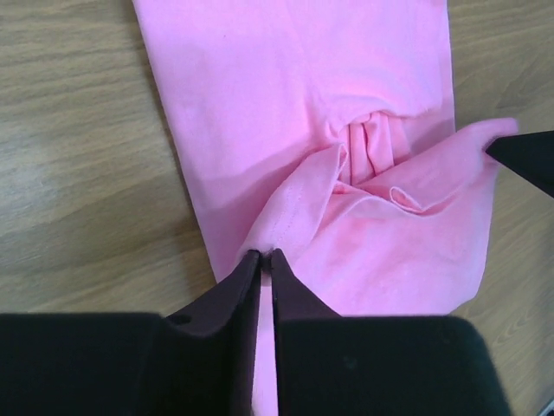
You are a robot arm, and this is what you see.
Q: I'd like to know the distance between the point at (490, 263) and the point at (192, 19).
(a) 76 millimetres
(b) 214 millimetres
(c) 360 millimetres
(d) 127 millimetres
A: (c)
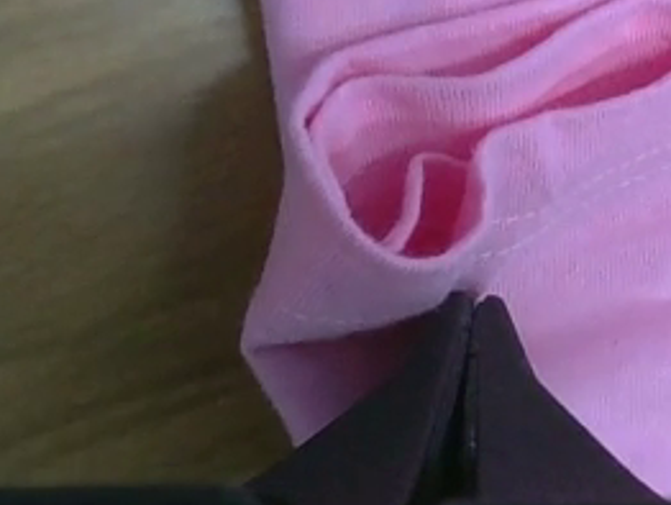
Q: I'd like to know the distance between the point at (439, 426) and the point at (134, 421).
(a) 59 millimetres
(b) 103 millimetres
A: (a)
